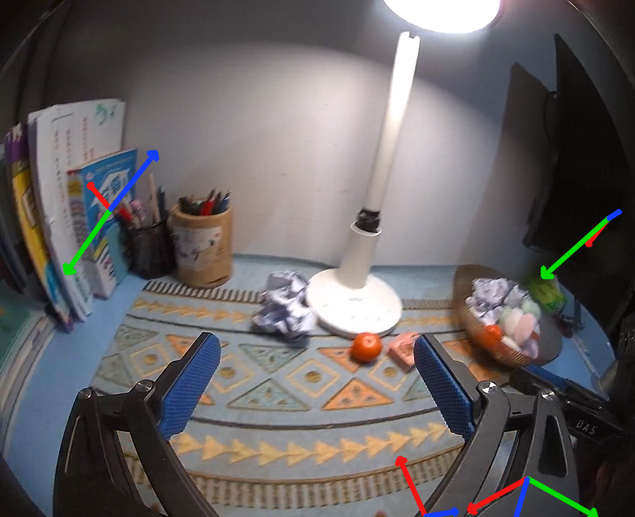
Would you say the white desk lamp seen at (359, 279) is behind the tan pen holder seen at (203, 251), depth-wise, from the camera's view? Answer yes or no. Yes
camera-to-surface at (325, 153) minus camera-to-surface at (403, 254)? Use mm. -114 millimetres
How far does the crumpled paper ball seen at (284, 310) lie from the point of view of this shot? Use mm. 298 millimetres
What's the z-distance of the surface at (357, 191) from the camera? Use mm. 402 millimetres
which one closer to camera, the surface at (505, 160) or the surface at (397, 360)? The surface at (397, 360)
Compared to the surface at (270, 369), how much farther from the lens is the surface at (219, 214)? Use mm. 65 millimetres
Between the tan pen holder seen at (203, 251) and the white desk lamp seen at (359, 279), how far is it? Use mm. 250 millimetres
